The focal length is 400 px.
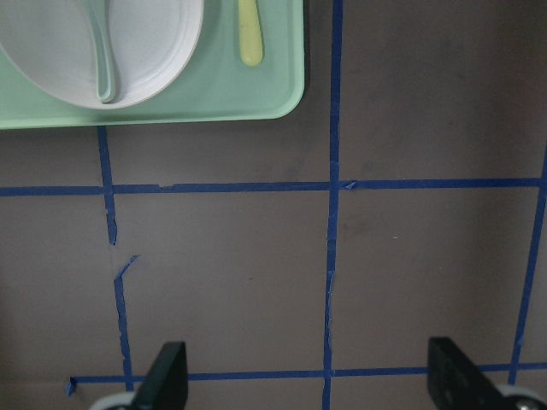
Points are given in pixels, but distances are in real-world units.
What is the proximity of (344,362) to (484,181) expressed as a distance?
0.877 feet

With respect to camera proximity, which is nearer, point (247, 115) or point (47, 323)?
point (247, 115)

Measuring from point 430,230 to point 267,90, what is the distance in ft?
0.779

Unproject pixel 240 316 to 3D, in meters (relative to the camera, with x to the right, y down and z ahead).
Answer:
(-0.040, 0.129, 0.466)

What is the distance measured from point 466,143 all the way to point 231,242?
0.276m

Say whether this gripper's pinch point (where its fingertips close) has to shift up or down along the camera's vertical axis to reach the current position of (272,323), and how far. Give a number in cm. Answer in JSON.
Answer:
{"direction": "down", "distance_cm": 8.1}

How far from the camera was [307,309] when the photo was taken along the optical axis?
1.533 feet

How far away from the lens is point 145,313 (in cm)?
46.1

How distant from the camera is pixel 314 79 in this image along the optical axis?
40.3cm

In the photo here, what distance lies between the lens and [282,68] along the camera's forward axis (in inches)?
15.64

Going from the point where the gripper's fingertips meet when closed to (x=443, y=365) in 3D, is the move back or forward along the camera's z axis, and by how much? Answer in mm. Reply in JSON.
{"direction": "back", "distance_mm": 28}

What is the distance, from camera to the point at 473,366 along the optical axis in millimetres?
123

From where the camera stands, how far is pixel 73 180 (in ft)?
1.378

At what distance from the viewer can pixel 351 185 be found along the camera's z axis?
16.99 inches

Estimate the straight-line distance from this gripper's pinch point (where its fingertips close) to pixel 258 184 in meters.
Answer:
0.281

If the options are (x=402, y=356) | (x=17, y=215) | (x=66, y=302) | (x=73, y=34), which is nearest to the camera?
(x=73, y=34)

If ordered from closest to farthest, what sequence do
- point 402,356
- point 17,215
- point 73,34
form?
point 73,34 < point 17,215 < point 402,356

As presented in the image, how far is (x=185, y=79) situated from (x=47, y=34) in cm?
13.7

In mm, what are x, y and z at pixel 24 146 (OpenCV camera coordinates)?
(-259, -62, 409)

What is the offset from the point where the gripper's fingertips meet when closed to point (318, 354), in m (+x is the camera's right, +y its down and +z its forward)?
(0.041, 0.123, 0.323)

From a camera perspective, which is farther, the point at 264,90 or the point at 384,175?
the point at 384,175

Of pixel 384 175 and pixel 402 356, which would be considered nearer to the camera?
pixel 384 175

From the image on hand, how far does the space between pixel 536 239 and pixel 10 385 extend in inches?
25.51

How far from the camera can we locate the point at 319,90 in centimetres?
40.6

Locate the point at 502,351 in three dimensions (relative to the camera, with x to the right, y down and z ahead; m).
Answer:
(0.284, 0.180, 0.491)

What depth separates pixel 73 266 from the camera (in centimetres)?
44.4

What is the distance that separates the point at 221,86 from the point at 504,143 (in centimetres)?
30.6
